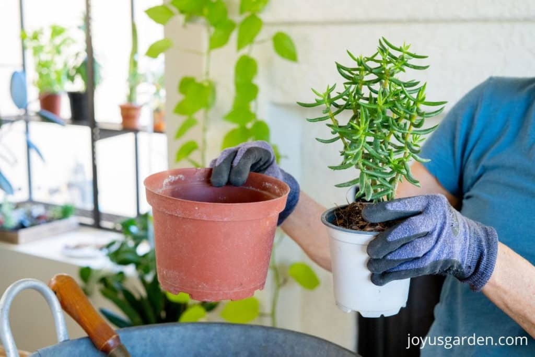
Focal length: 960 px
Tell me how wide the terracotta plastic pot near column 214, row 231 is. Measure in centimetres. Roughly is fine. 16 centimetres
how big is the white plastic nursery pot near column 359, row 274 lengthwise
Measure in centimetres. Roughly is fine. 14 centimetres
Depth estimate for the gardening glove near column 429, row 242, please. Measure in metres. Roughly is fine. 1.08 metres
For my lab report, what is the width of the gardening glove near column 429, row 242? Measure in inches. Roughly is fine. 4 inches
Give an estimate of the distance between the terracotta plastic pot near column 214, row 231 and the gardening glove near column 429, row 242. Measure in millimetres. 243 millimetres
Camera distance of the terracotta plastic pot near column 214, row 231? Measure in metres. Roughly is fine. 1.08 metres
